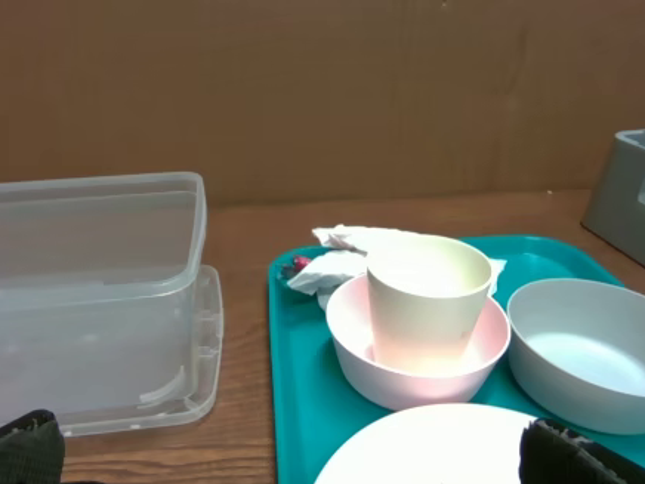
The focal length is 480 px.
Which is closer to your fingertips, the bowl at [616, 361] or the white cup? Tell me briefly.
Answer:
The white cup is the nearer one.
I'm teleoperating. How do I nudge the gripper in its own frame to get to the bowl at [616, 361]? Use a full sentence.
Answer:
It's 23.1 cm to the right, 13.9 cm down and 20.8 cm forward in the gripper's frame.
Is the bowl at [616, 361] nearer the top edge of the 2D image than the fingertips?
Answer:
Yes.
